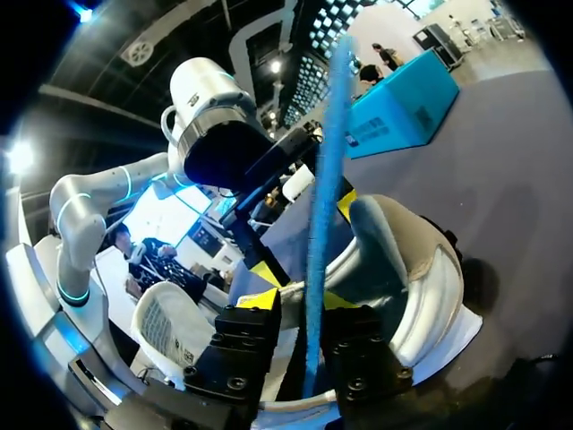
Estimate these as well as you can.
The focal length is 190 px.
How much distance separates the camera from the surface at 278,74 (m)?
about 5.69m

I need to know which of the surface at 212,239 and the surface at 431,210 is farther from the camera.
the surface at 212,239

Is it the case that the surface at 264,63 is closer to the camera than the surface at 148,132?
no

